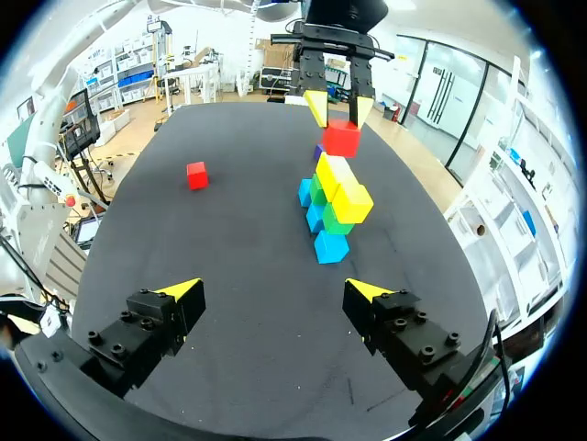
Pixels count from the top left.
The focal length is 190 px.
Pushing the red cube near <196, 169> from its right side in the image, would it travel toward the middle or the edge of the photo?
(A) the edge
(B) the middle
(A) the edge
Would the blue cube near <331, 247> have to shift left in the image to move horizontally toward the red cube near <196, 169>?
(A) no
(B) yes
(B) yes
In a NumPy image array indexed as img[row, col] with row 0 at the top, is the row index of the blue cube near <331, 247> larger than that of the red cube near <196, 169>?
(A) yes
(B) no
(A) yes
